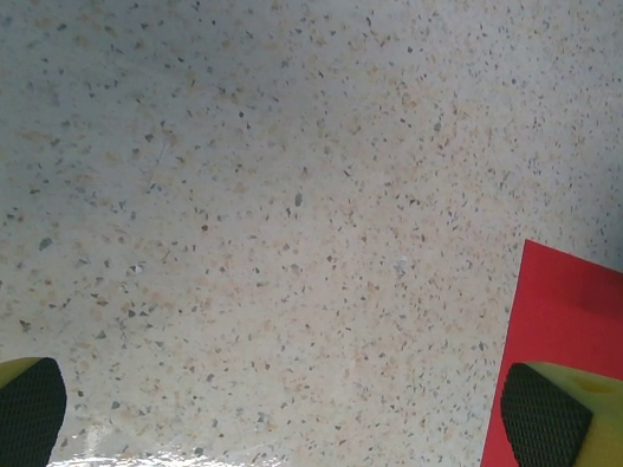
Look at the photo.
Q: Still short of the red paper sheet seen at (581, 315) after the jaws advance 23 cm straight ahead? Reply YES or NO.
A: NO.
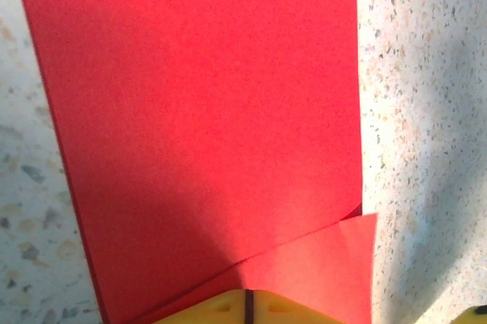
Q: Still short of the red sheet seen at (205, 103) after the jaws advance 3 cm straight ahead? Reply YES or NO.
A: NO.
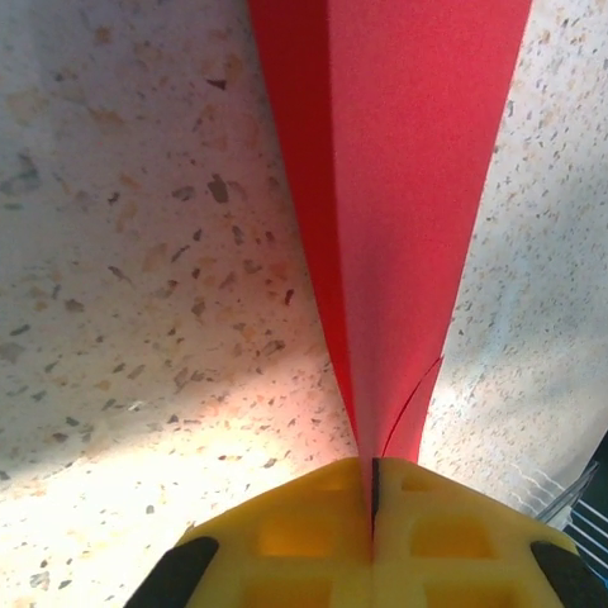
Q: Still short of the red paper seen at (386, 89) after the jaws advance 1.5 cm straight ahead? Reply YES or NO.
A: YES.
